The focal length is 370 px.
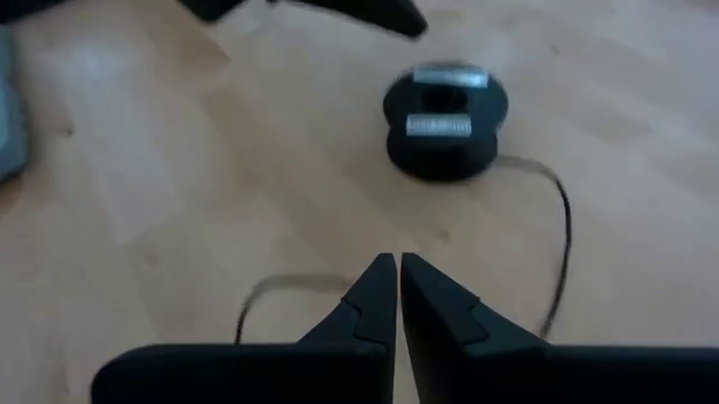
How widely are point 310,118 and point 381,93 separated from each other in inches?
2.06

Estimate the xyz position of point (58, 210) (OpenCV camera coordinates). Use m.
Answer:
(-0.192, 0.004, 0.228)

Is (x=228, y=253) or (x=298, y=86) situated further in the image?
(x=298, y=86)

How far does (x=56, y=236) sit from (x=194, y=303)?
0.109 metres

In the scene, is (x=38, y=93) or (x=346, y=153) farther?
(x=38, y=93)

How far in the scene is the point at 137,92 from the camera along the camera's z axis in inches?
11.30

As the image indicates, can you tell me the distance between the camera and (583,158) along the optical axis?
0.206 m

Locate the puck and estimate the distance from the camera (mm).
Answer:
(444, 117), 196 mm

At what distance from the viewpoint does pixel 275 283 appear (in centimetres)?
18.5

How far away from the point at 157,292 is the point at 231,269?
0.130 ft

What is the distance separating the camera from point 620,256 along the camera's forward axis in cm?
17.3

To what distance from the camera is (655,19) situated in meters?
0.267

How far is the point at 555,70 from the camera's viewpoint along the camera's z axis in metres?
0.248

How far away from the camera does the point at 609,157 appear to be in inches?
8.06

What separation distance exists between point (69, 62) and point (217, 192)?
0.234 m

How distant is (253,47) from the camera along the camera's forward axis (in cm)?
30.3

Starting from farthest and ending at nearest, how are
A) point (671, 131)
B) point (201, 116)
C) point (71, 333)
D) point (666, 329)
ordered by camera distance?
point (201, 116), point (671, 131), point (71, 333), point (666, 329)

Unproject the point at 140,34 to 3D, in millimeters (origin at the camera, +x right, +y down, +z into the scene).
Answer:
(-206, -157, 335)
